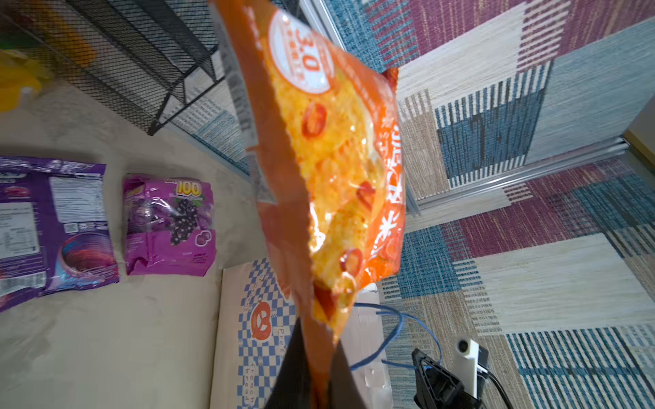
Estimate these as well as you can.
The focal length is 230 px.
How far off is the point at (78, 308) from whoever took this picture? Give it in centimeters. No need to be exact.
30 cm from the camera.
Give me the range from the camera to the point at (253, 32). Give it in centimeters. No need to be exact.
Roughly 6 cm from the viewpoint.
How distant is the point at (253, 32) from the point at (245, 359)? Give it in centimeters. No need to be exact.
About 44 cm, straight-line.
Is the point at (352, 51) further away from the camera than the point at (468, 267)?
no
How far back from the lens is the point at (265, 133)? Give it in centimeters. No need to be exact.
7 cm or so.
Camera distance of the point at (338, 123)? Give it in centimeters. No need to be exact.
Approximately 8 cm.
